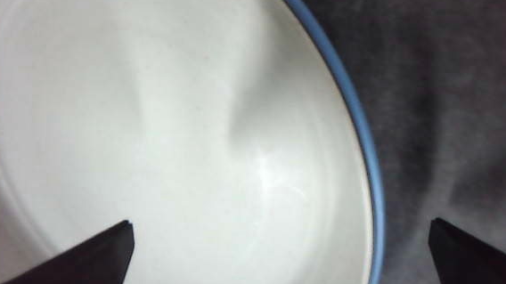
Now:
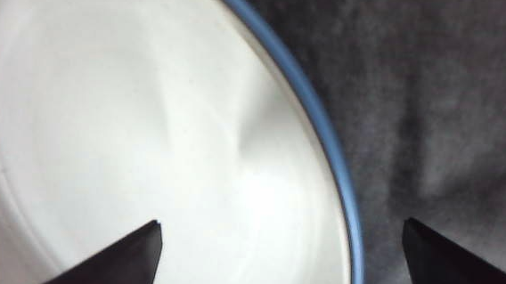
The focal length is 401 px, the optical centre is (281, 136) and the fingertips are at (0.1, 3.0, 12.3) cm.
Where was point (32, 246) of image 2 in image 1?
[25, 229]
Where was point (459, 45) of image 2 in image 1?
[475, 24]
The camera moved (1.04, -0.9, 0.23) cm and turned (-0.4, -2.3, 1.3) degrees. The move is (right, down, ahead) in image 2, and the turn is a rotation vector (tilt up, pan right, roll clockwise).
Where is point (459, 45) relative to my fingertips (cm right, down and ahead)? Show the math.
Same point in image 1: (475, 24)
Lens distortion: small
Without the rotation = (475, 24) rotated by (0.4, 2.3, -1.3) degrees = (493, 14)
Disparity in x = 493 − 459 = 34 px
Pixels from centre = 493 − 281 = 212 px
Depth = (focal length × move right − pixels from centre × move ahead) ÷ disparity = (401 × 1.04 − 212 × 0.23) ÷ 34 = (417.04 − 48.76) ÷ 34 = 368.28 ÷ 34 = 10.8 cm
Right of the camera = (x − centre x) × depth ÷ focal length = (459 − 281) × 10.8 ÷ 401 = 4.8 cm
Down from the camera = (y − centre y) × depth ÷ focal length = (45 − 136) × 10.8 ÷ 401 = -2.5 cm
Offset = (right, down, depth) − fingertips = (4.8, -2.5, 10.8) − (0.1, 3.0, 12.3) = (4.7, -5.5, -1.5) cm
Between the fingers? no
